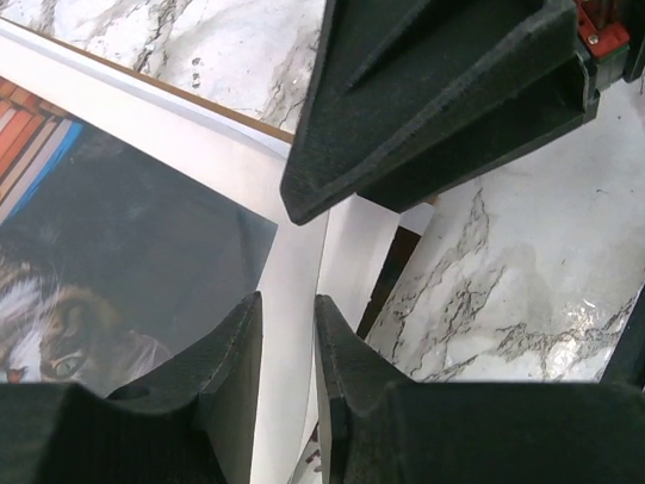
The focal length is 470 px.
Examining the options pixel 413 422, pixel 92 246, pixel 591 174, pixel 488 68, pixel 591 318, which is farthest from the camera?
pixel 92 246

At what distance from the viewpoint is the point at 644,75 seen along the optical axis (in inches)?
9.64

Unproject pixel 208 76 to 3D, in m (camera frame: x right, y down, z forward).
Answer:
(-0.071, -0.102, 0.287)

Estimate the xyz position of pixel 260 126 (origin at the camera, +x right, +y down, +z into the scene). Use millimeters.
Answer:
(-36, -66, 266)

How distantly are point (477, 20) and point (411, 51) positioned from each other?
1.6 centimetres

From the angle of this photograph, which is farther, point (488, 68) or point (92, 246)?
point (92, 246)

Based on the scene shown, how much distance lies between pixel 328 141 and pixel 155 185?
16.8cm

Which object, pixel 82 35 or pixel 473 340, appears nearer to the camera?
pixel 473 340

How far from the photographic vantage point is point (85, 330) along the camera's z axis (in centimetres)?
23.6

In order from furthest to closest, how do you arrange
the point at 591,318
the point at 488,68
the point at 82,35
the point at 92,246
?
the point at 82,35, the point at 92,246, the point at 591,318, the point at 488,68

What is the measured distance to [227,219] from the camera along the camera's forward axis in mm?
247

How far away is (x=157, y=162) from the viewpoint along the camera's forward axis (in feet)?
0.878

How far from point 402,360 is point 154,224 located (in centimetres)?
14.8

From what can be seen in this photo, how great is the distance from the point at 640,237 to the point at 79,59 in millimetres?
345

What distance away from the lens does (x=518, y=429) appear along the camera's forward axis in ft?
0.105

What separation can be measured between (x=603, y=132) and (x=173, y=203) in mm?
227

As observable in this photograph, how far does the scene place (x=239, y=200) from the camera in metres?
0.251

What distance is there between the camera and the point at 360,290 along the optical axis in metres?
0.220

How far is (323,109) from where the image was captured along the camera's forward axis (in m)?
0.124

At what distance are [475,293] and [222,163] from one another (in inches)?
5.91

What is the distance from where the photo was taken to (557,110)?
147 mm

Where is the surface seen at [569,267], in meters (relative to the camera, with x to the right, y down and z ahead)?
(0.113, 0.012, 0.216)

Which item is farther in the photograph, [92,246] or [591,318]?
[92,246]
